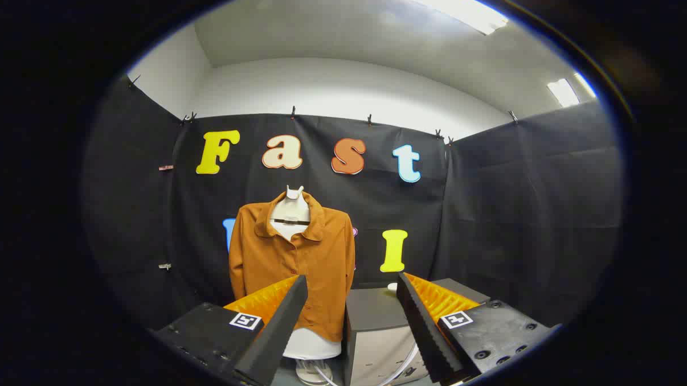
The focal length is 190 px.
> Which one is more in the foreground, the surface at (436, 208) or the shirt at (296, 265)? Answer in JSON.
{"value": "shirt at (296, 265)"}
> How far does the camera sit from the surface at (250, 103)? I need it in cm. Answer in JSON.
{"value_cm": 107.2}
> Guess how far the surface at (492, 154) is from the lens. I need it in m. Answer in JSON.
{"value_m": 0.821}
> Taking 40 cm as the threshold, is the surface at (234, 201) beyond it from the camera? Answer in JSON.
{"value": true}
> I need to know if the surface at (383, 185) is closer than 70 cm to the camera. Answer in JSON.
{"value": false}
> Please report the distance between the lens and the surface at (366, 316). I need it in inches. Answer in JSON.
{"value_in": 18.0}
